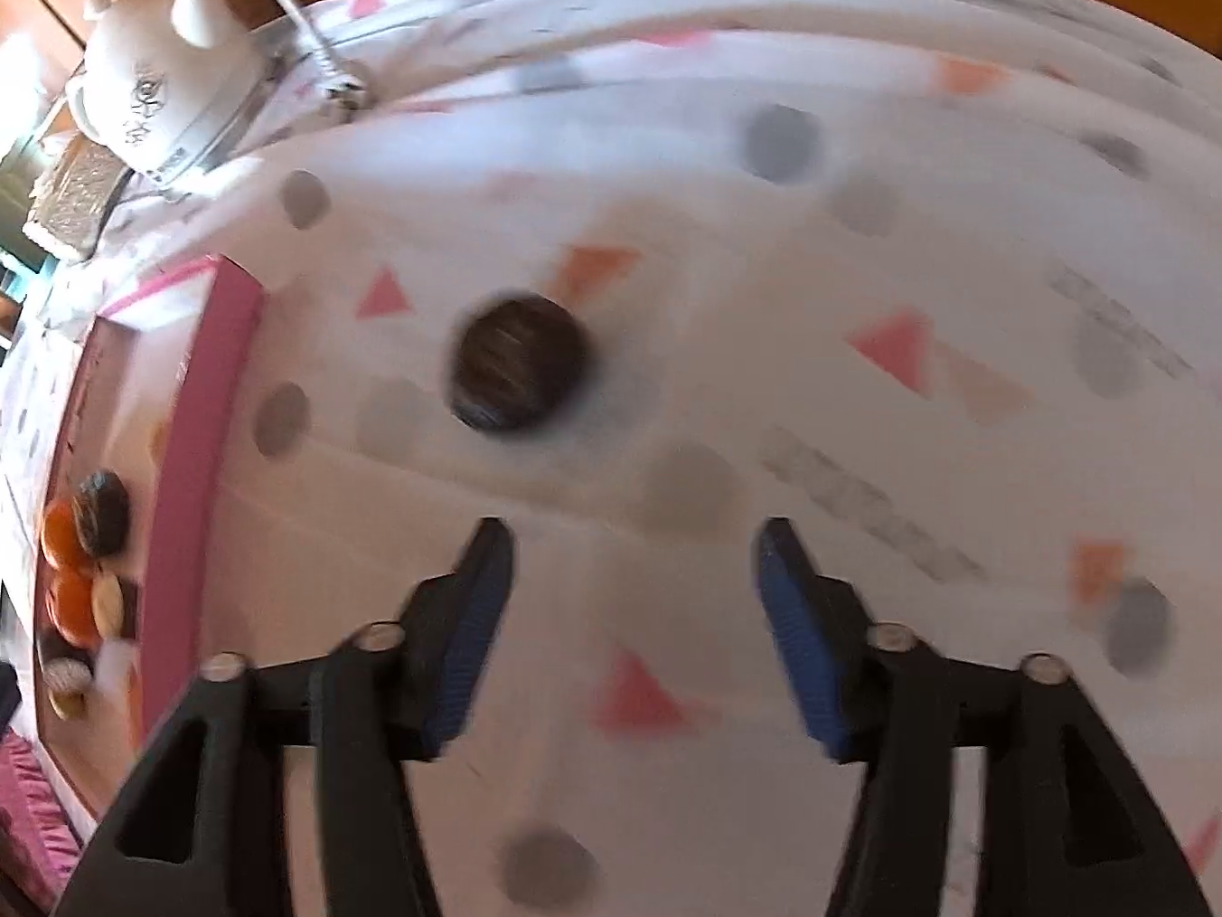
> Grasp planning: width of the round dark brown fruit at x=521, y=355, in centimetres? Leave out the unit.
4.3
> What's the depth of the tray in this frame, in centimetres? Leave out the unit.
23.2
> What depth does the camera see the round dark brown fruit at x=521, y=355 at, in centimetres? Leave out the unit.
15.2
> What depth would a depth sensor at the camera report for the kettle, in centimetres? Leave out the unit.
26.3
